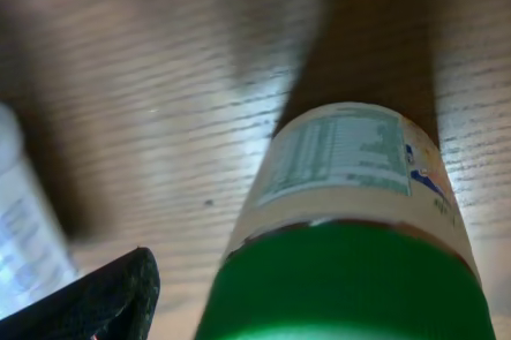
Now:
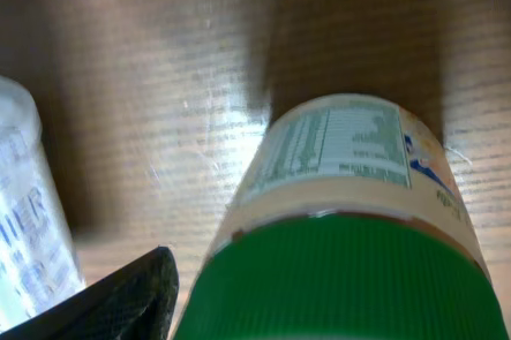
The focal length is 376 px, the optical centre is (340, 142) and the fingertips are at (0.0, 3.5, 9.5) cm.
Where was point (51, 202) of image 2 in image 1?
[40, 207]
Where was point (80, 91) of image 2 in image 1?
[57, 105]
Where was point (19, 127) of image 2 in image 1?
out of view
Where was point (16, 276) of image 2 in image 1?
[9, 275]
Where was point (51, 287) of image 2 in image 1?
[45, 284]
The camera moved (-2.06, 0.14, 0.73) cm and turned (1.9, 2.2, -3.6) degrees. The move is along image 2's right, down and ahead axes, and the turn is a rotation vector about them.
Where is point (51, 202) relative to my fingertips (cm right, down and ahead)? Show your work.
In image 1: (40, 207)
Lens distortion: small
Without the rotation = (40, 207) rotated by (-1.9, -2.2, 3.6) degrees = (10, 202)
Shift in x = 10 - 51 = -41 px
Pixels from centre = 10 - 340 = -330 px
Depth = (focal length * move right - pixels from centre * move ahead) / shift = (376 * (-2.06) - (-330) * 0.73) / (-41) = (-774.56 - (-240.9)) / (-41) = -533.66 / (-41) = 13.0 cm
Right of the camera = (x - centre x) * depth / focal length = (51 - 340) * 13.0 / 376 = -10.0 cm
Down from the camera = (y - centre y) * depth / focal length = (202 - 142) * 13.0 / 376 = 2.1 cm
Offset = (right, down, depth) - fingertips = (-10.0, 2.1, 13.0) - (0.0, 3.5, 9.5) = (-10.0, -1.4, 3.5) cm
If I closed now, would that point be between the fingertips? no
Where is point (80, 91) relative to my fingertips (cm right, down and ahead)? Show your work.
In image 1: (57, 105)
Lens distortion: small
Without the rotation = (57, 105) rotated by (-1.9, -2.2, 3.6) degrees = (37, 98)
Shift in x = 37 - 80 = -43 px
Pixels from centre = 37 - 340 = -303 px
Depth = (focal length * move right - pixels from centre * move ahead) / shift = (376 * (-2.06) - (-303) * 0.73) / (-43) = (-774.56 - (-221.19)) / (-43) = -553.37 / (-43) = 12.9 cm
Right of the camera = (x - centre x) * depth / focal length = (80 - 340) * 12.9 / 376 = -8.9 cm
Down from the camera = (y - centre y) * depth / focal length = (91 - 142) * 12.9 / 376 = -1.7 cm
Offset = (right, down, depth) - fingertips = (-8.9, -1.7, 12.9) - (0.0, 3.5, 9.5) = (-8.9, -5.2, 3.4) cm
If I closed now, would that point be between the fingertips? no
